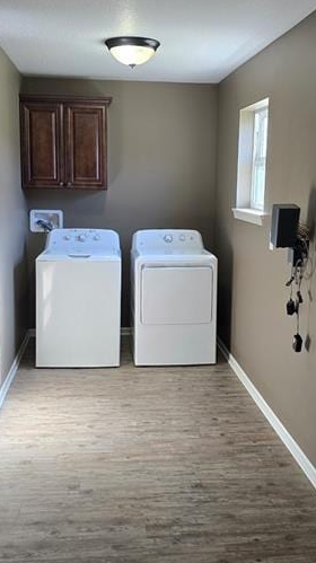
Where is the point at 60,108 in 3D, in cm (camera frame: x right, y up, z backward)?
(-80, 141, -423)

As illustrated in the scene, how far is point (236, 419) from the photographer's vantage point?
3248mm

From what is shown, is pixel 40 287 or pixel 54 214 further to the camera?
pixel 54 214

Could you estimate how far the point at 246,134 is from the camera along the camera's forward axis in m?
3.95

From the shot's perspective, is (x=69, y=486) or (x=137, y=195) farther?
(x=137, y=195)

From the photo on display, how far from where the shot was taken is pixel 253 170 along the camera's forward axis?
401 cm

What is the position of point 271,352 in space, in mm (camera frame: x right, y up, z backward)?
(685, -426, -3211)

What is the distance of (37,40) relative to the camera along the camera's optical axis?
10.3 ft

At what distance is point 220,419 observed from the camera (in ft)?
10.7

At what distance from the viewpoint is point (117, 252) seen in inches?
175

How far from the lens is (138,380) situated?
151 inches

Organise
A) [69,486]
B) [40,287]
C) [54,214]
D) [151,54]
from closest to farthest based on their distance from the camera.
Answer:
[69,486] < [151,54] < [40,287] < [54,214]

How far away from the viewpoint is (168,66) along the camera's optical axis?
12.7 feet

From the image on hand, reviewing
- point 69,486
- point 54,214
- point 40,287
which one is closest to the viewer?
point 69,486

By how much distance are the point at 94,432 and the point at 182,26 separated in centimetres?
233

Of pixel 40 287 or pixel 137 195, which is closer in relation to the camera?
pixel 40 287

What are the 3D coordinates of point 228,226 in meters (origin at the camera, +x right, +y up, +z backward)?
(0.58, 0.46, -4.32)

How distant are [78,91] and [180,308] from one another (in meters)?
2.10

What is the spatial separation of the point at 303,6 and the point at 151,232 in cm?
236

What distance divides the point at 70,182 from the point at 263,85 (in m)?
1.82

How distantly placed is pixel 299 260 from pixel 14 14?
191 cm

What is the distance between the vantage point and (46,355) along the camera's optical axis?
4.02 metres

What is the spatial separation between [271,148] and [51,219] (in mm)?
2188
